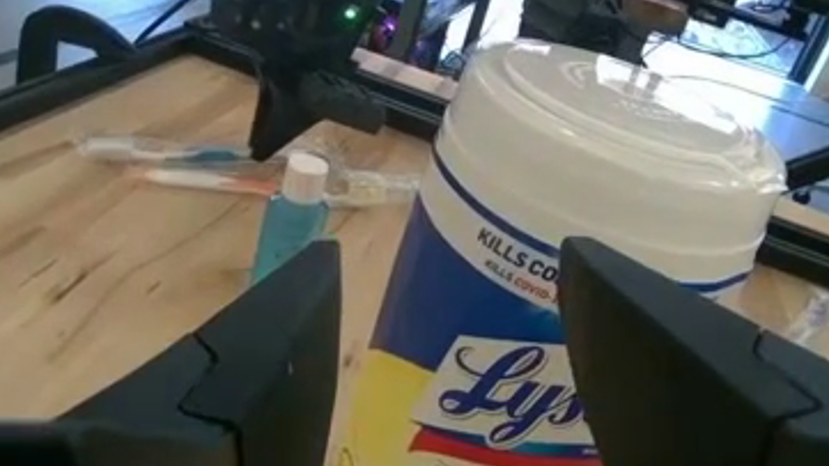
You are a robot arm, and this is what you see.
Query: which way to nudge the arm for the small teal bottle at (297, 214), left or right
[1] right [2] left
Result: 2
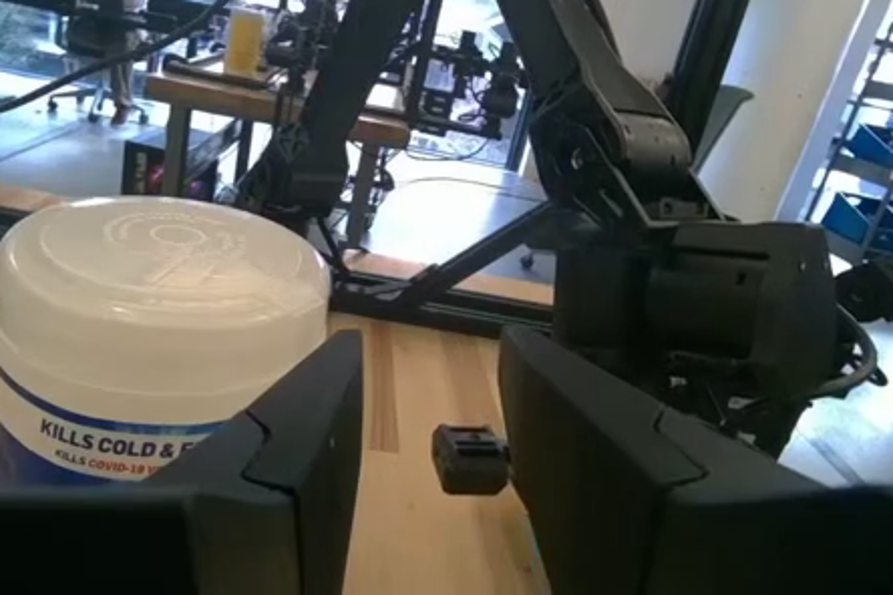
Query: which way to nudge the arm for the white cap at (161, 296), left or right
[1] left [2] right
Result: 1
